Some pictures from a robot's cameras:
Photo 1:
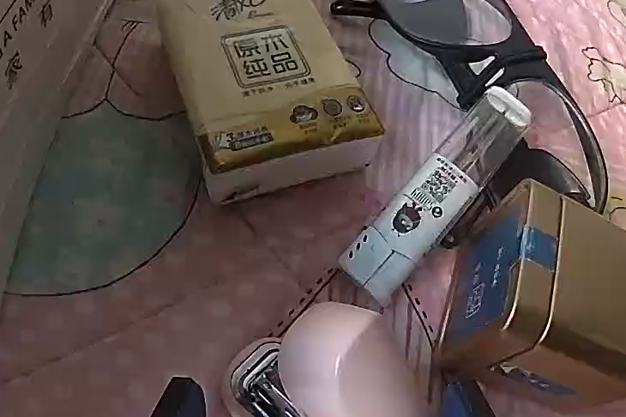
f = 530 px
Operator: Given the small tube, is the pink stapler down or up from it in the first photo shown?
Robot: Down.
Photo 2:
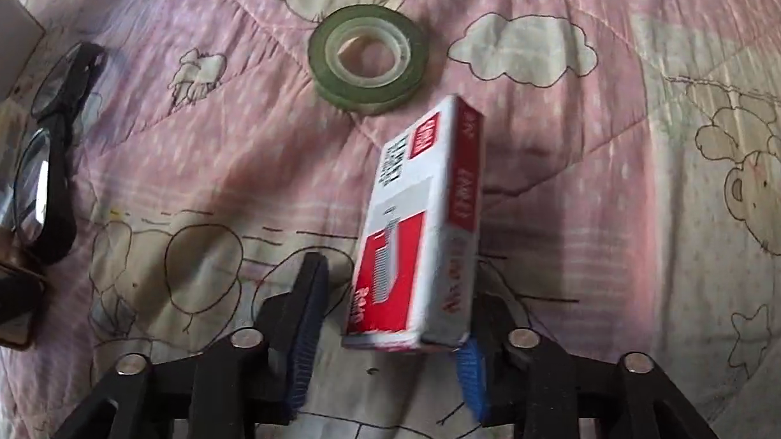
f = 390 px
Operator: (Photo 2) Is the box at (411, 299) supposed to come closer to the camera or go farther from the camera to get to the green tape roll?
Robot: Farther.
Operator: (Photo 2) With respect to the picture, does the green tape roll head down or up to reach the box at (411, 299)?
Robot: Down.
